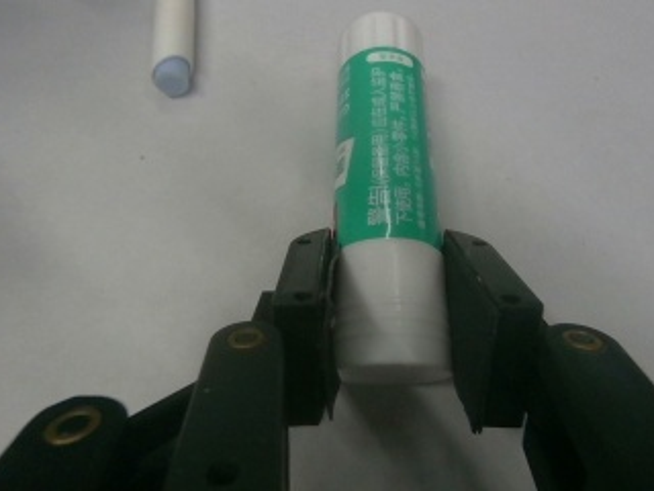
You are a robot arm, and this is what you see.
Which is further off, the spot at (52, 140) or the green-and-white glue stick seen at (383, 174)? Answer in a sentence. Between the green-and-white glue stick seen at (383, 174) and the spot at (52, 140), the one that lies farther from the camera is the spot at (52, 140).
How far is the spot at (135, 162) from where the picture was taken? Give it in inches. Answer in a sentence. The distance between the lens and the spot at (135, 162) is 5.2 in.
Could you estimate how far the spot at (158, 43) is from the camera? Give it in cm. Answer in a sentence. From where the picture was taken, the spot at (158, 43) is about 13.7 cm away.
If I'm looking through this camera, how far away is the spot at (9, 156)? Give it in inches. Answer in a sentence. The camera sees the spot at (9, 156) at a depth of 5.4 in.
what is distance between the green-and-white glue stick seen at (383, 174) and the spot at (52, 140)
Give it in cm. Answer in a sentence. Taking depth into account, the green-and-white glue stick seen at (383, 174) and the spot at (52, 140) are 11.1 cm apart.
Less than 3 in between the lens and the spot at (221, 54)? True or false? False
